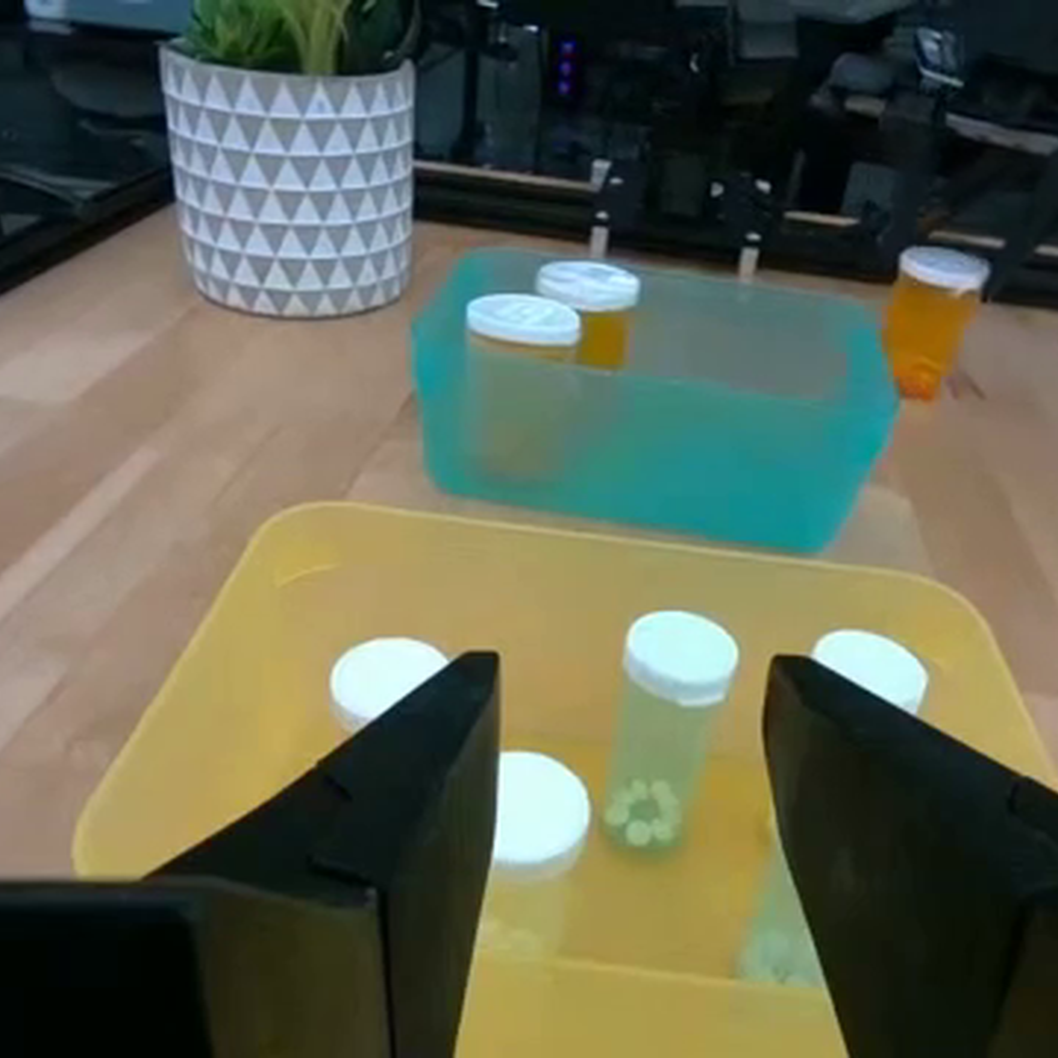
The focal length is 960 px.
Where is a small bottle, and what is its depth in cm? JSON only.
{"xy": [680, 648], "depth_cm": 22.7}
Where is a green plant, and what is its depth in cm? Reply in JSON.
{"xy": [251, 45], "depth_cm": 46.7}
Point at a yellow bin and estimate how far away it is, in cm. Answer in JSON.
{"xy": [354, 574], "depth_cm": 26.3}
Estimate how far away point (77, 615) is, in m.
0.31
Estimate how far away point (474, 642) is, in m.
0.27
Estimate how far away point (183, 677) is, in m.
0.21
